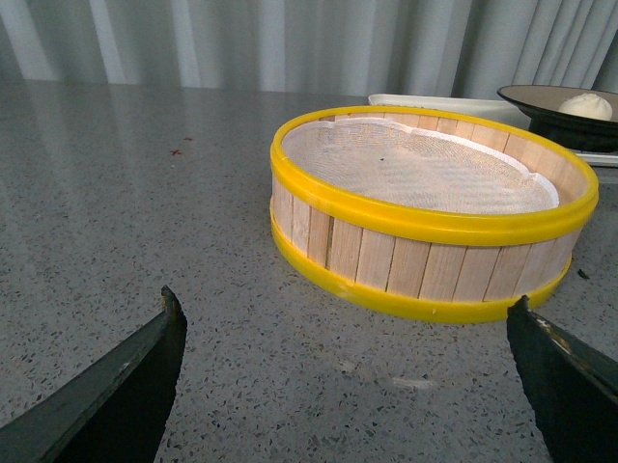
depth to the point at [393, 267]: 7.8 in
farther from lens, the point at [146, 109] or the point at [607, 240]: the point at [146, 109]
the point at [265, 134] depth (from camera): 19.5 in
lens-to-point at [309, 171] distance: 11.6 in
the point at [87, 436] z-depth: 2.4 in
